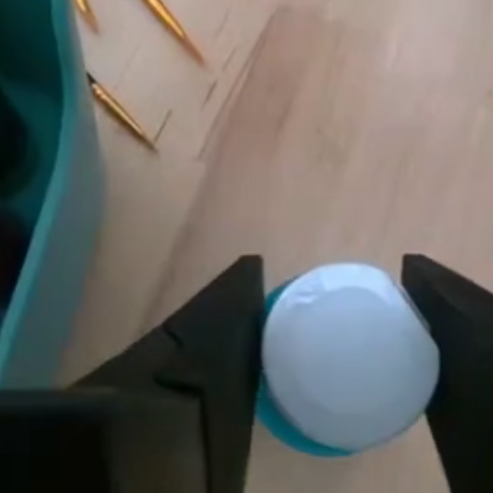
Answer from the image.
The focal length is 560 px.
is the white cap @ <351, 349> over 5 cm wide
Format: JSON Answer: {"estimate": false}
